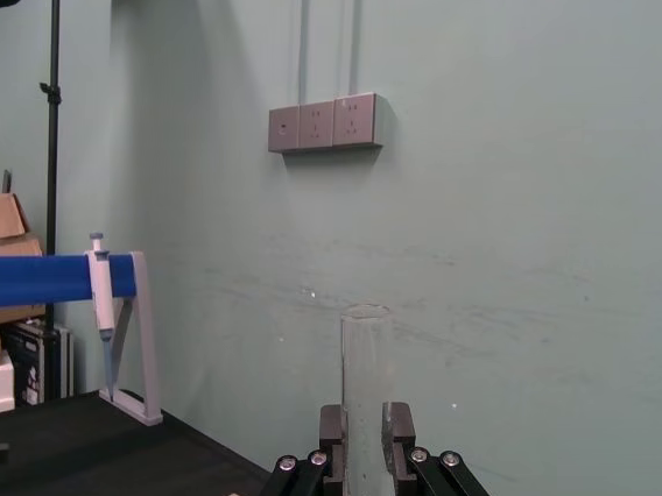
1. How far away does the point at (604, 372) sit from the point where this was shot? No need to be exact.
61 centimeters
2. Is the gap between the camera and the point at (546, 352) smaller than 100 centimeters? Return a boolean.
True
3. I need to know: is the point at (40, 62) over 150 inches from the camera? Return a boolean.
False
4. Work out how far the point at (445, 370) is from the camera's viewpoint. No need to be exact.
76 centimeters
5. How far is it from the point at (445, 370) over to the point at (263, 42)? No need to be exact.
79 centimeters
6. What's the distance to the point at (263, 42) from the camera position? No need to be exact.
103 centimeters
